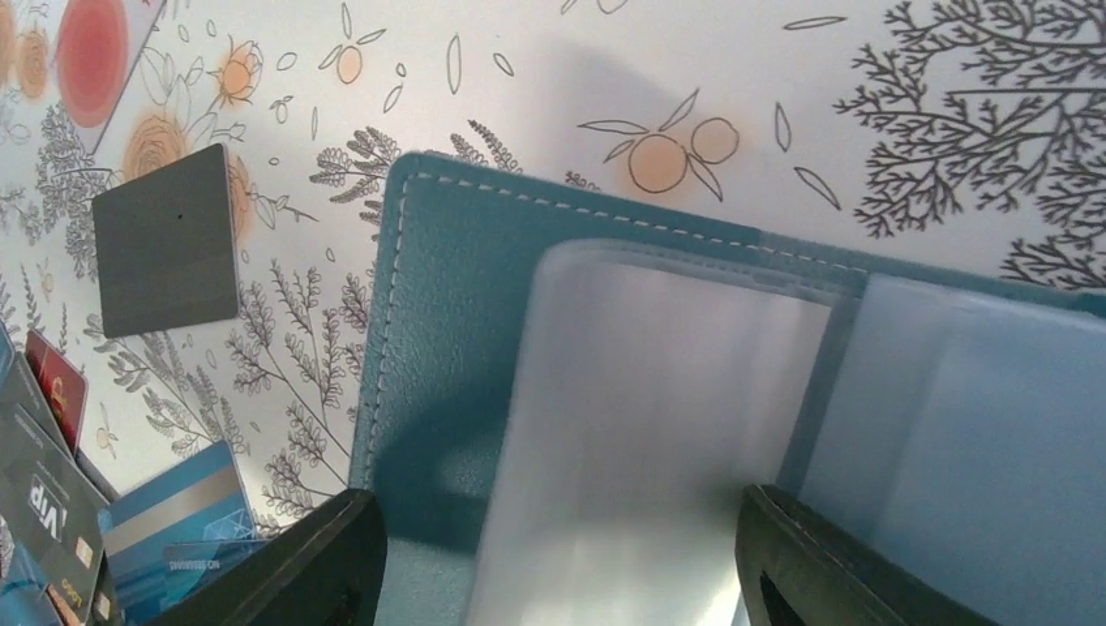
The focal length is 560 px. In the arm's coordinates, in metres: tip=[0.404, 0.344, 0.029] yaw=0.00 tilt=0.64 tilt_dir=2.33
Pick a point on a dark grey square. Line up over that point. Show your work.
Dark grey square: at (163, 243)
Going straight down, the gripper lands at: (566, 517)
Offset right in the picture ≈ -0.160 m
Offset up in the picture ≈ 0.062 m
Picture right, in the arm's axes = (cos(yaw), sin(yaw)) = (cos(0.00), sin(0.00)) = (1.000, 0.000)
Picture up, in the arm's axes = (-sin(yaw), cos(yaw)) = (0.000, 1.000)
Move = offset right × picture right + offset up × picture up = -0.160 × (1.000, 0.000) + 0.062 × (0.000, 1.000) = (-0.160, 0.062) m
Target = tip + move = (0.404, 0.344) + (-0.160, 0.062) = (0.244, 0.406) m
Length of the move = √((-0.160)² + 0.062²) = 0.172 m
Lined up before moving (within 0.02 m)? 0.172 ≥ 0.02, so no
